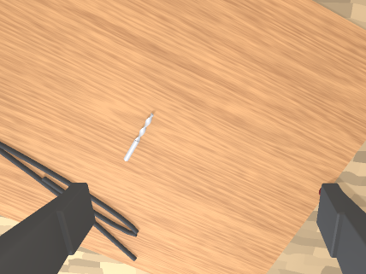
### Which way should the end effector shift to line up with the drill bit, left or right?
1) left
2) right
1

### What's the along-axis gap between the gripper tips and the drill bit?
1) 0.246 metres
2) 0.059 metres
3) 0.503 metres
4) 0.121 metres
1

